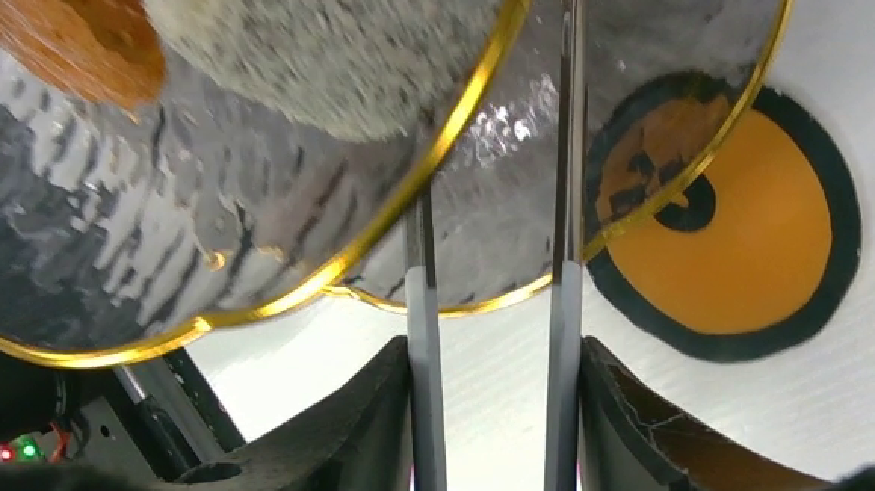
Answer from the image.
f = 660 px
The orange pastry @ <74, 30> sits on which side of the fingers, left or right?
That's left.
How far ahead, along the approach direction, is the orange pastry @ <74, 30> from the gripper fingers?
Estimated 0.027 m.
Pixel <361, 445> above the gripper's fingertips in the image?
No.
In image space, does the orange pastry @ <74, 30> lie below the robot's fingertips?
No.
